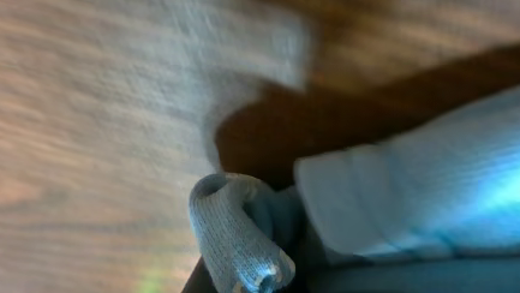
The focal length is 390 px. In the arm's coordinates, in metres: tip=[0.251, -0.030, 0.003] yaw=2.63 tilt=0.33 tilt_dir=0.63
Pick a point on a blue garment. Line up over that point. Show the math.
Blue garment: pixel (465, 247)
Where the gripper would land: (253, 216)
Error right in the image ≈ 0.043 m
Error up in the image ≈ 0.024 m (measured parallel to the ground, though from here the point appears below the landing spot)
Image right, in the arm's axes = (cos(yaw), sin(yaw)) = (cos(2.63), sin(2.63)) = (-0.872, 0.490)
Image up, in the arm's axes = (-sin(yaw), cos(yaw)) = (-0.490, -0.872)
Move = error right × image right + error up × image up = 0.043 × (-0.872, 0.490) + 0.024 × (-0.490, -0.872) = (-0.049, 0.000) m
New position = tip + move = (0.251, -0.030) + (-0.049, 0.000) = (0.202, -0.030) m
Length of the move = √((-0.049)² + 0.000²) = 0.049 m
Lined up to begin with (within 0.02 m)? 0.049 ≥ 0.02, so no
